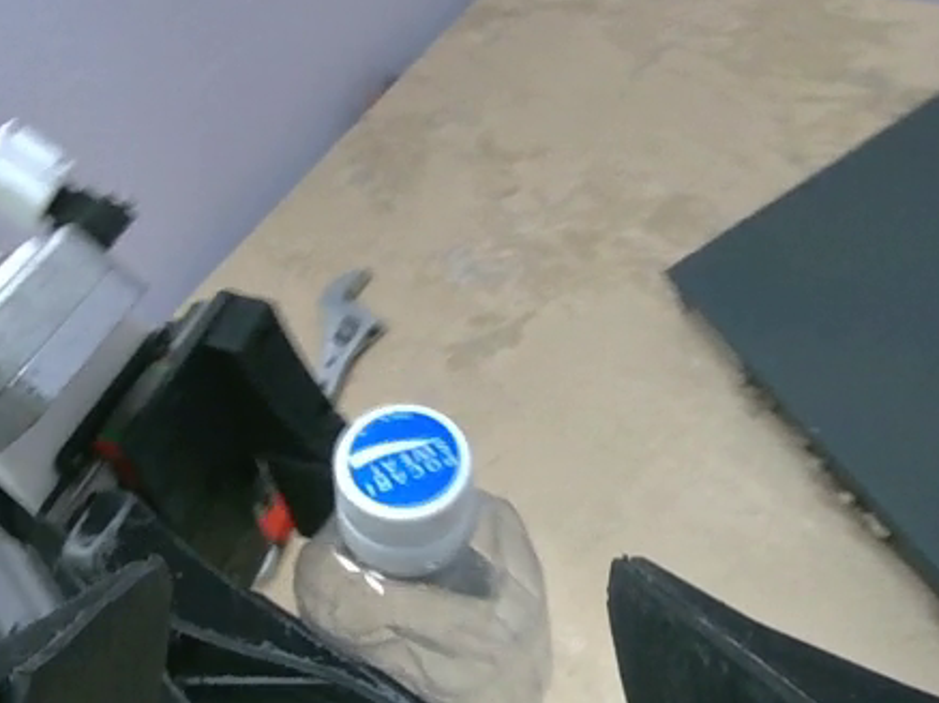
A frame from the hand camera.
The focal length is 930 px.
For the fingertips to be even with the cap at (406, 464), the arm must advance 0.046m.
